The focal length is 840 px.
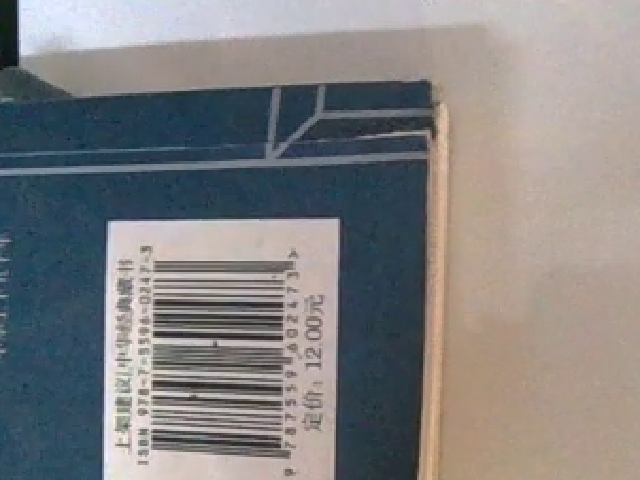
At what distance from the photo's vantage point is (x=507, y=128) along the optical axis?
0.335 ft

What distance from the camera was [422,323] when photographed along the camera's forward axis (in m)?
0.095

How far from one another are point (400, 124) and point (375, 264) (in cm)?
1.7

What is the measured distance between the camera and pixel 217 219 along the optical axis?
10.3cm

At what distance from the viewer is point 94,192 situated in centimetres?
10.8

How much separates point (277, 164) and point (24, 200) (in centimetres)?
3.4

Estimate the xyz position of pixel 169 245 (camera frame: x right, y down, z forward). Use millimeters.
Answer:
(-18, 1, 105)

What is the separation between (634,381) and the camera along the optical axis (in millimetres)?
93

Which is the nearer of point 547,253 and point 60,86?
point 547,253

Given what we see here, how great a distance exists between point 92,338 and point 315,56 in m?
0.045

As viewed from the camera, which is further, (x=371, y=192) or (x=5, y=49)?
(x=5, y=49)

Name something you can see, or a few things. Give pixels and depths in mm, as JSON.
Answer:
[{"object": "dark blue paperback book", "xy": [3, 476], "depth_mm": 106}]

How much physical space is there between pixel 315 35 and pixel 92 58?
0.032 metres

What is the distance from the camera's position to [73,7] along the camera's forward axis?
12.2 centimetres

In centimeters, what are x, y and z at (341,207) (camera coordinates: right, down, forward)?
(0.3, -0.4, 10.0)

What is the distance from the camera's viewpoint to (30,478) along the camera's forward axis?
0.345 feet

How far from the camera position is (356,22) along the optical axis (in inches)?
4.31
